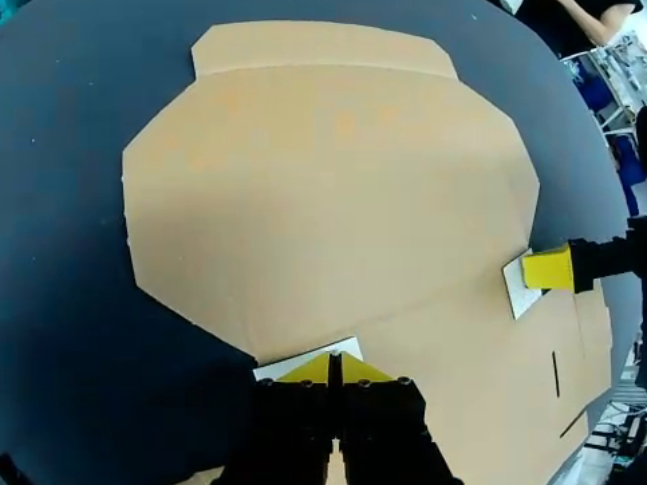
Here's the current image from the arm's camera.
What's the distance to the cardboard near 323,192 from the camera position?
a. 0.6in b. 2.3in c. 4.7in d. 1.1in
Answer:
c
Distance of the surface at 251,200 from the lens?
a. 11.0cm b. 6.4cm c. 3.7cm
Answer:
a
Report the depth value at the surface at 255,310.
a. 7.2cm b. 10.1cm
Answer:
b
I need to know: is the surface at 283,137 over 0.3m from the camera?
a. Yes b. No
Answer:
b
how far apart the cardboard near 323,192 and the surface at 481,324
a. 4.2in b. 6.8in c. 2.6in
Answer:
a
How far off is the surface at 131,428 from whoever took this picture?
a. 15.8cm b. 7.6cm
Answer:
b
